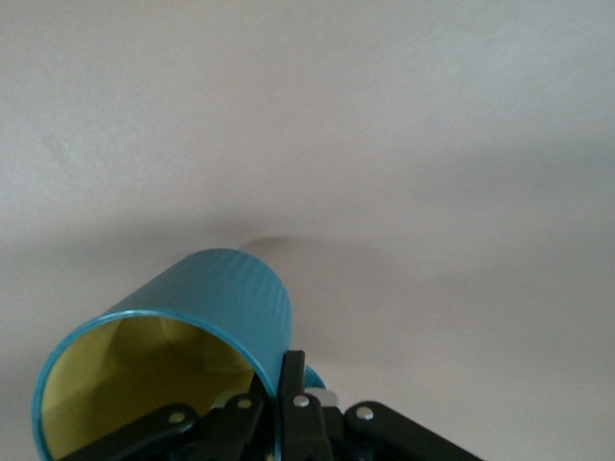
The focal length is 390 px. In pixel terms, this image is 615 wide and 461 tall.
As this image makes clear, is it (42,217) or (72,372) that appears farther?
(42,217)

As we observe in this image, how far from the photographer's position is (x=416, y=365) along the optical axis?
0.259m

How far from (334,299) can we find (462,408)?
12.0 cm

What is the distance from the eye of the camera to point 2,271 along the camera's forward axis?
0.844ft

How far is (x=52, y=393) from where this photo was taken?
0.136 metres

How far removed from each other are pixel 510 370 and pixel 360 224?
5.66 inches

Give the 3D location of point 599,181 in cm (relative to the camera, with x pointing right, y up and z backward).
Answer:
(17.8, 3.0, -23.2)

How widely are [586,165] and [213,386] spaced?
9.99 inches

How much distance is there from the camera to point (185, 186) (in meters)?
0.241

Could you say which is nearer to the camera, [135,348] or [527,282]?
[135,348]

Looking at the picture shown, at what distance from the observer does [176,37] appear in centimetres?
22.3

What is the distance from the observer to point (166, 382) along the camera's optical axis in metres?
0.194

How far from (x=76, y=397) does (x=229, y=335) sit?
0.248ft

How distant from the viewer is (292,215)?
0.242 meters

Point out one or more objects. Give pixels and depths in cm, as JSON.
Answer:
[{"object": "cup", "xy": [202, 319], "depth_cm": 12.3}]

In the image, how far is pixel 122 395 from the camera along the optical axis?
17.0 centimetres

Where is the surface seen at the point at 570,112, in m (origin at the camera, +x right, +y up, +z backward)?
(0.156, 0.070, -0.225)

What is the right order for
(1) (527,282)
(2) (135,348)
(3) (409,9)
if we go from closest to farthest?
1. (2) (135,348)
2. (3) (409,9)
3. (1) (527,282)
